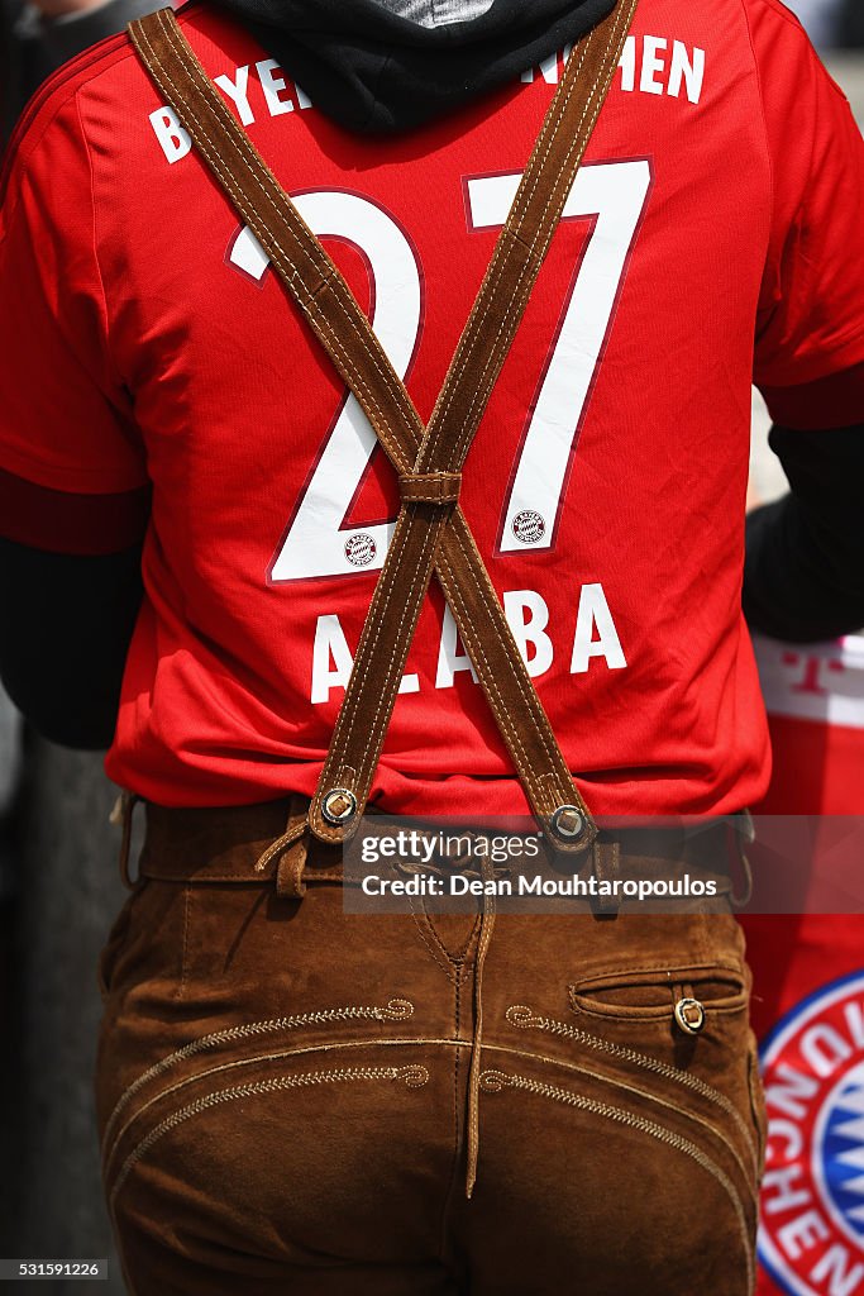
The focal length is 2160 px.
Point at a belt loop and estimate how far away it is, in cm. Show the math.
Pixel: (125, 838)
Endpoints: (124, 790), (127, 889)
Apparent size = √((127 − 124)² + (889 − 790)²) = 99 px
Actual size ≈ 6.8 cm
Distance = focal length × actual size / apparent size = 2160 × 6.8 / 99 = 148.4 cm
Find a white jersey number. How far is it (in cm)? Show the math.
Pixel: (401, 334)
Endpoints: (292, 580), (611, 163)
Apparent size = √((611 − 292)² + (580 − 163)²) = 525 px
Actual size ≈ 31.3 cm
Distance = focal length × actual size / apparent size = 2160 × 31.3 / 525 = 128.8 cm
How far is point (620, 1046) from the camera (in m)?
1.305
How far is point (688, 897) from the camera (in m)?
1.355
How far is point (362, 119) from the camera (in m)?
1.273
